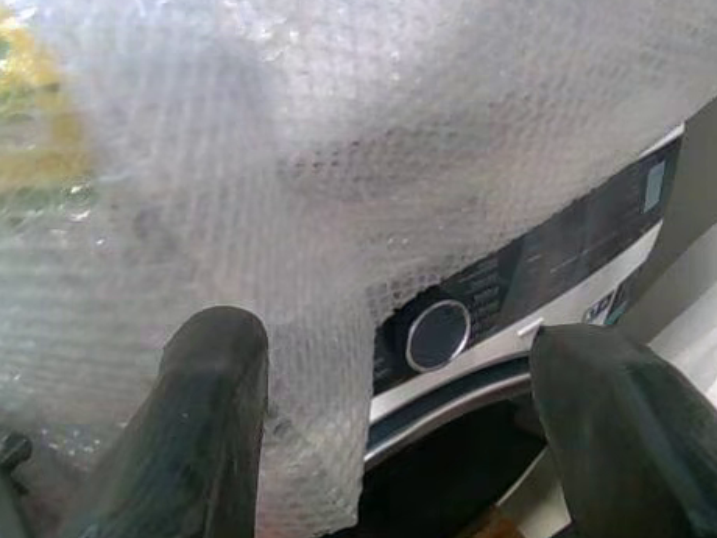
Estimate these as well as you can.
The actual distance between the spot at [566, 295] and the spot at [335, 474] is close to 0.280 meters.
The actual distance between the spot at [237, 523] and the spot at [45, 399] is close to 0.143 meters.
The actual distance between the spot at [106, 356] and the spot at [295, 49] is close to 0.104 meters.
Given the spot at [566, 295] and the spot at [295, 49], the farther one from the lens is the spot at [566, 295].
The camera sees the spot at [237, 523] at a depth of 0.070 meters.
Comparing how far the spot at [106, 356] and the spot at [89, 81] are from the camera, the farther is the spot at [106, 356].
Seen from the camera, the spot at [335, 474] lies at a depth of 0.269 meters.
